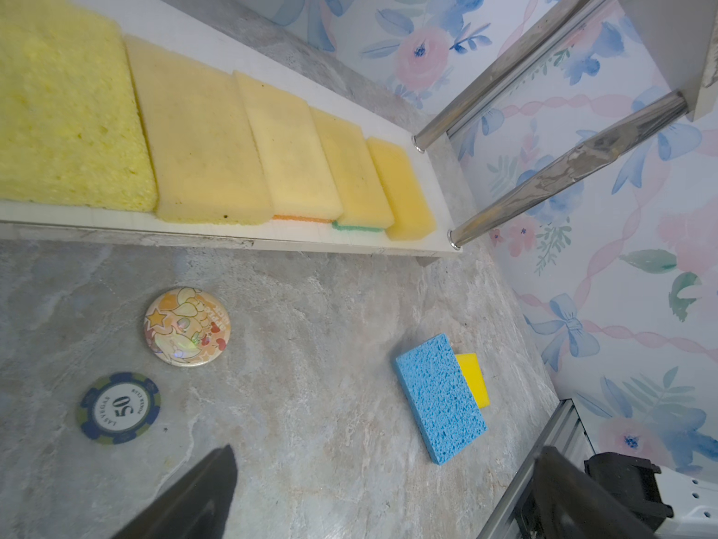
- Suppose the poker chip @ (118,408) was the goal and the gripper had been traveling to the left as the camera sees it. Has it stopped short or overshot?
1: stopped short
2: overshot
- 1
- Were the poker chip @ (118,408) dragged directly away from the gripper, would it drift right or left in this view?
1: left
2: right
- 1
